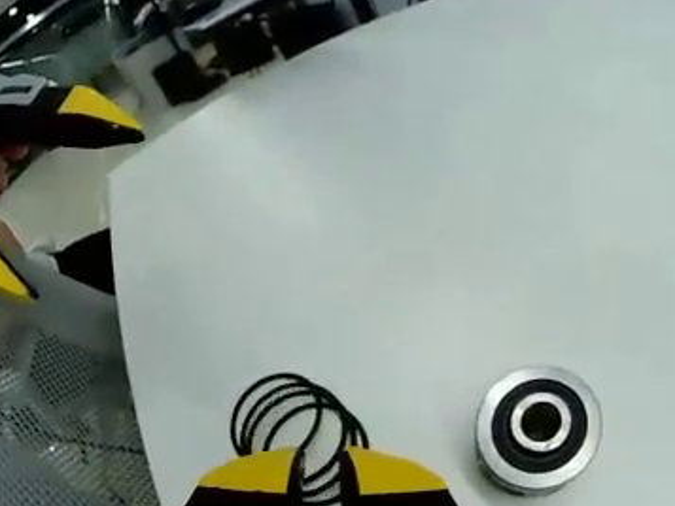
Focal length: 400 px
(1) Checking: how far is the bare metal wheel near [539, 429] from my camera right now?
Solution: 10 centimeters
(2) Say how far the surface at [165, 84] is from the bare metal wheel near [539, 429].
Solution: 401 centimeters
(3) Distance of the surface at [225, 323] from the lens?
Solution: 20 centimeters
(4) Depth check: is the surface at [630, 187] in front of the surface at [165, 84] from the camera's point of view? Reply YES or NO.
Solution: YES
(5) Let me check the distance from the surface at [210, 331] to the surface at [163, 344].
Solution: 3 centimeters
